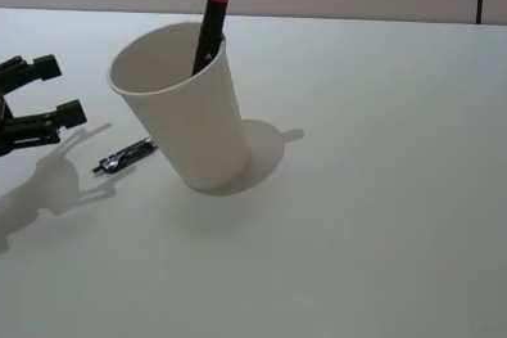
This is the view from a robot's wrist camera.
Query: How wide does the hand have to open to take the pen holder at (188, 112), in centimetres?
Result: For the pen holder at (188, 112), the width is 7 cm.
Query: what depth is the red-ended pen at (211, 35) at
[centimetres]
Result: The distance between the lens and the red-ended pen at (211, 35) is 35 cm.
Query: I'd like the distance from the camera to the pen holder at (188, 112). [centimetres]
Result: The pen holder at (188, 112) is at a depth of 35 cm.
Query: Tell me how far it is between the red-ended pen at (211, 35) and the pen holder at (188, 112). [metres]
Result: In the real scene, the red-ended pen at (211, 35) and the pen holder at (188, 112) are separated by 0.06 m, point to point.
